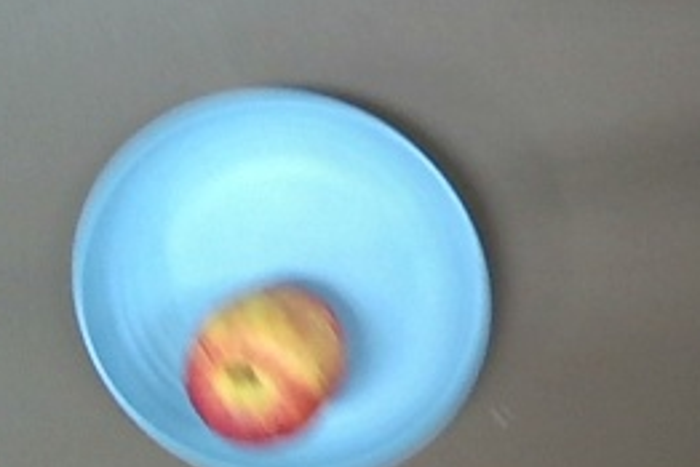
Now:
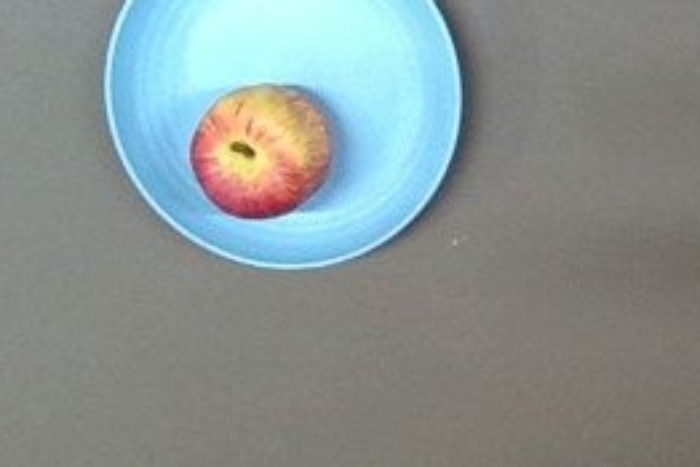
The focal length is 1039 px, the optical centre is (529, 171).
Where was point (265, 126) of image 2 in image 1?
[264, 346]
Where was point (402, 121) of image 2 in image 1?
[419, 297]
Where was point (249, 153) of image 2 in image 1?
[250, 377]
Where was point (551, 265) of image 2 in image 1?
[610, 428]
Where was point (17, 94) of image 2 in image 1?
out of view
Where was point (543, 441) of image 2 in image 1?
out of view
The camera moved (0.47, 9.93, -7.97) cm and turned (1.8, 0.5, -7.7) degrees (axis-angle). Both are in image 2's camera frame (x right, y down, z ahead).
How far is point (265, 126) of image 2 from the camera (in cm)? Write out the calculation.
Match in image 1: (264, 346)
Lens distortion: small
With the camera's turn undone = (264, 346) rotated by (-1.8, -0.5, 7.7) degrees = (229, 342)
Parallax in y = 342 − 126 = 216 px
Pixels from centre = 342 − 171 = 171 px
Depth = (focal length × move down − pixels from centre × move ahead) / parallax = (1039 × 9.93 − 171 × (-7.97)) / 216 = (10317.27 − (-1362.87)) / 216 = 11680.14 / 216 = 54.1 cm
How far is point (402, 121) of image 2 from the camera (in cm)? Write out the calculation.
Match in image 1: (419, 297)
Lens distortion: small
With the camera's turn undone = (419, 297) rotated by (-1.8, -0.5, 7.7) degrees = (391, 314)
Parallax in y = 314 − 121 = 193 px
Pixels from centre = 314 − 171 = 143 px
Depth = (focal length × move down − pixels from centre × move ahead) / parallax = (1039 × 9.93 − 143 × (-7.97)) / 193 = (10317.27 − (-1139.71)) / 193 = 11456.98 / 193 = 59.4 cm
